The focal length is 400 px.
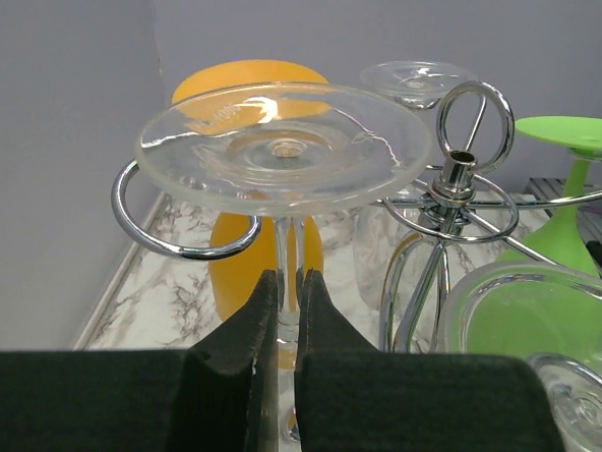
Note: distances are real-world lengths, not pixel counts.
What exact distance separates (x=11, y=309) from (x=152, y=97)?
1.423ft

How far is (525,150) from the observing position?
2.600ft

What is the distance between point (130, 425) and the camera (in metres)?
0.031

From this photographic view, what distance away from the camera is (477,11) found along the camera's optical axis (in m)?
0.639

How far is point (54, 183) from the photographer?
16.97 inches

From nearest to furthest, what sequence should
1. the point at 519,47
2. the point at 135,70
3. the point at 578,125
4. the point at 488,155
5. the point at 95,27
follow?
the point at 578,125 → the point at 95,27 → the point at 135,70 → the point at 519,47 → the point at 488,155

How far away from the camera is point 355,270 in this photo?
0.572 meters

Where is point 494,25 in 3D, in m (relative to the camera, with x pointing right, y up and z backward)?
(0.323, 0.333, -0.650)

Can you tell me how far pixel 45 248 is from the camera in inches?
16.61

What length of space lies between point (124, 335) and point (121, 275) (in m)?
0.111

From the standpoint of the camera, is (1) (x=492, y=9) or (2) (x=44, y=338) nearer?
(2) (x=44, y=338)

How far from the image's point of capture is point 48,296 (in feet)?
1.419

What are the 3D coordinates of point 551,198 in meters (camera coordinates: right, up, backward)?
(0.508, 0.057, -0.785)

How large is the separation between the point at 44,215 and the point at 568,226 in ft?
1.518

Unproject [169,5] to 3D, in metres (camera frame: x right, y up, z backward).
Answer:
(-0.215, 0.360, -0.656)

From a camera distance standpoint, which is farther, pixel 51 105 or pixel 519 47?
pixel 519 47

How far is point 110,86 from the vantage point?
1.772ft

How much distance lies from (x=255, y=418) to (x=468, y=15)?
745 mm

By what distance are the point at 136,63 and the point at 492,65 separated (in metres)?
0.596

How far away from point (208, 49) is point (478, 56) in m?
0.469

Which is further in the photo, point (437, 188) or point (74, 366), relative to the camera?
point (437, 188)

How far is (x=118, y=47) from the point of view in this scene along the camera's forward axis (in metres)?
0.557

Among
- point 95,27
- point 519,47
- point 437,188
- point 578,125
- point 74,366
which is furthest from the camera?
point 519,47
